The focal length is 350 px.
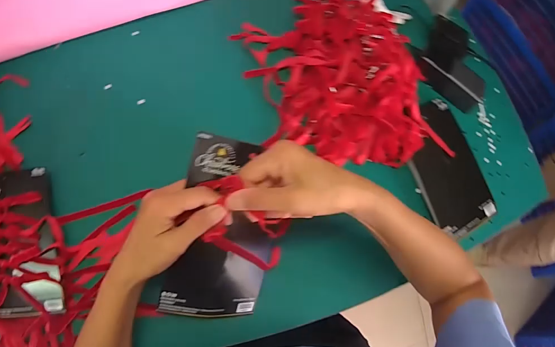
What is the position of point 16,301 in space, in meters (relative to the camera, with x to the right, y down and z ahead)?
(-0.312, 0.173, 0.320)

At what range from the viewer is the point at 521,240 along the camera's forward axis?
38.60 inches

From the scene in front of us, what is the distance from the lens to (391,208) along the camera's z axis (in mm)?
319

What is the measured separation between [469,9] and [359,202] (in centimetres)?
148.3

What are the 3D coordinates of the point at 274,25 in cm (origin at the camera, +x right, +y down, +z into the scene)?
(0.1, -24.4, 53.9)

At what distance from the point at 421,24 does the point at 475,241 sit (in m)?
0.386

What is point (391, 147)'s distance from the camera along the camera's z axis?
18.21 inches

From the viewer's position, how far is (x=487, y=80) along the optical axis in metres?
0.557

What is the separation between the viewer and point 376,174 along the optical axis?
480 mm

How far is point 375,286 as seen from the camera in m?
0.441

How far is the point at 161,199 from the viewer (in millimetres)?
310

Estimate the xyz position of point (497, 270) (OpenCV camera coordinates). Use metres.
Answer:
(0.896, 0.399, 1.147)

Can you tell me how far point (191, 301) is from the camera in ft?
1.270

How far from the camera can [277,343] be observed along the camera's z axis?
496 millimetres
